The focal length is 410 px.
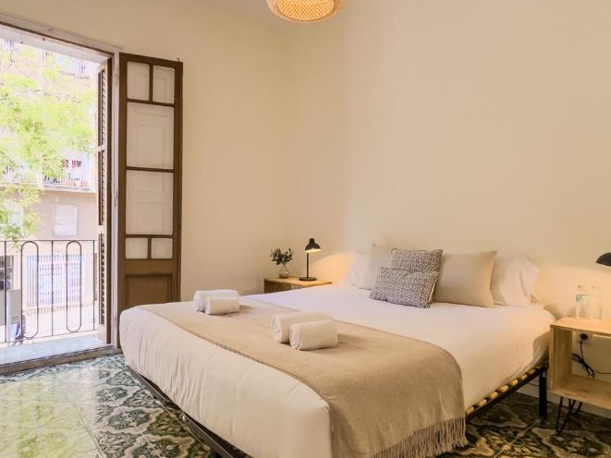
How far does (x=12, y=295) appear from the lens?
449 cm

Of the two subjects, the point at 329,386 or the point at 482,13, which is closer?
the point at 329,386

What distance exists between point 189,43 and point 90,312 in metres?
4.40

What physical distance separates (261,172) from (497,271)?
9.57 feet

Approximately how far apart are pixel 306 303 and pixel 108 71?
3078 mm

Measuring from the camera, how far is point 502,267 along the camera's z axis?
310cm

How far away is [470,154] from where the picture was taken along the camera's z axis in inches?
135

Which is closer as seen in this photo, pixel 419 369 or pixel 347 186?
pixel 419 369

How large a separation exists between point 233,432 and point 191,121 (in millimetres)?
3564

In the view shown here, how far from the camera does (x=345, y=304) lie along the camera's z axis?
295cm

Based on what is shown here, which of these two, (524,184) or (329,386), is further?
(524,184)

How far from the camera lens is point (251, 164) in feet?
16.1

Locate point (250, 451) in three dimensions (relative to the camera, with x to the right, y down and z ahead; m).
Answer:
(-0.21, 0.84, 1.52)

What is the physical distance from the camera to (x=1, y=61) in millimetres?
6999

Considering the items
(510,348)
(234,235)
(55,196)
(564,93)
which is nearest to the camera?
(510,348)

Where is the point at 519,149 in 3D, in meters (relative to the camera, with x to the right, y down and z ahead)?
(1.61, -0.60, 3.17)

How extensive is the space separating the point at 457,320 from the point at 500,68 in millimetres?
2084

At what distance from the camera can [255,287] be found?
498 cm

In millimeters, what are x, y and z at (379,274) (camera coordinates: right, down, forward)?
(577, 362, 3249)

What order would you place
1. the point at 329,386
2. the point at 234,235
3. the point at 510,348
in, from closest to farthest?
the point at 329,386 < the point at 510,348 < the point at 234,235

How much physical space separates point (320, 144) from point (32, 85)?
5.82 m

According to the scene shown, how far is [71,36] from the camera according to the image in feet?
11.9

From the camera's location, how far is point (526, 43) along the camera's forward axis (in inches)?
124
